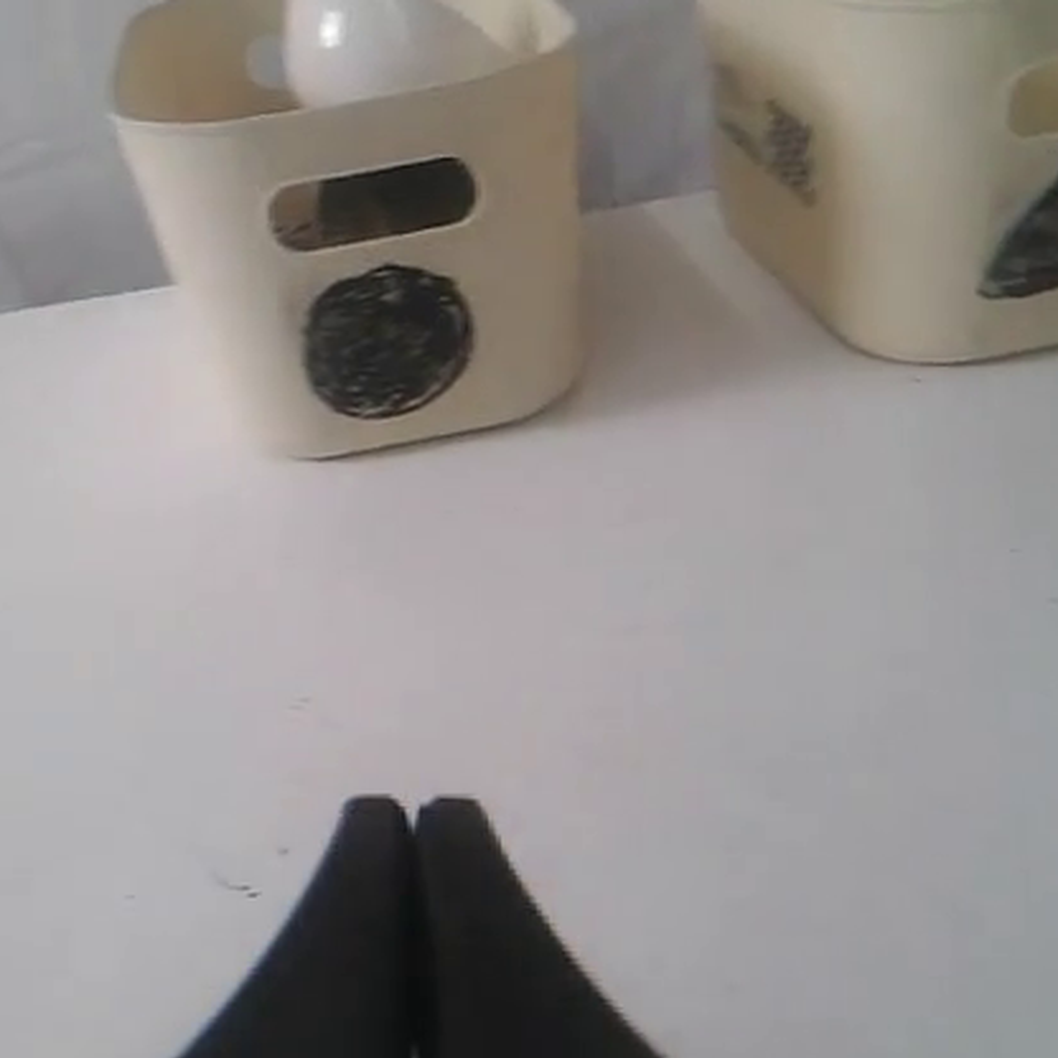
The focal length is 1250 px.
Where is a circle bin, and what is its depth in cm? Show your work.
Position in the image: (375, 255)
Endpoints: (153, 228), (578, 228)
Apparent span = 578 - 153 = 425 px
Real span ≈ 16.1 cm
Depth = focal length * real span / apparent span = 1250 * 16.1 / 425 = 47.4 cm
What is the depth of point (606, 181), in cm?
74.4
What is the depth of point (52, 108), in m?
0.711
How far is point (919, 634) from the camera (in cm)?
38.2
